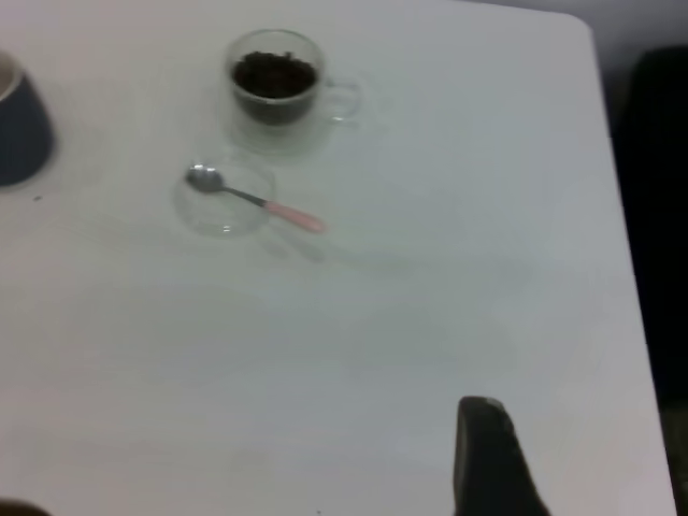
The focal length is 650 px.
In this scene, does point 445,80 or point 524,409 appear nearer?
point 524,409

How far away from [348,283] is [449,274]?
3.32 inches

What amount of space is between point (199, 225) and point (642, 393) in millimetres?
371

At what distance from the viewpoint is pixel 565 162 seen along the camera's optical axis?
609mm

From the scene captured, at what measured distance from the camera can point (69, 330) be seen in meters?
0.49

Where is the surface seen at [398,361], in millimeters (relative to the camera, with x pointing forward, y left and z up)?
(496, -45, -74)

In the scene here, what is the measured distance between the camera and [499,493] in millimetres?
90

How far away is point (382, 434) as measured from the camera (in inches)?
18.37

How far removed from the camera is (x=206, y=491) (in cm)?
43.9

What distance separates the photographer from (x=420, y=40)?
0.68 m

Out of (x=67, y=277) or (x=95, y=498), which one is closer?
(x=95, y=498)

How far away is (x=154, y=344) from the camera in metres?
0.49

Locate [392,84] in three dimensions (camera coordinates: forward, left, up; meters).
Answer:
(0.644, -0.053, 0.177)

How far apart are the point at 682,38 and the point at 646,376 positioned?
0.46 m

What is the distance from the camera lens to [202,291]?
513mm

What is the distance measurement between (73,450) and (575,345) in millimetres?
375

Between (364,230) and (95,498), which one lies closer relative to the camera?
(95,498)
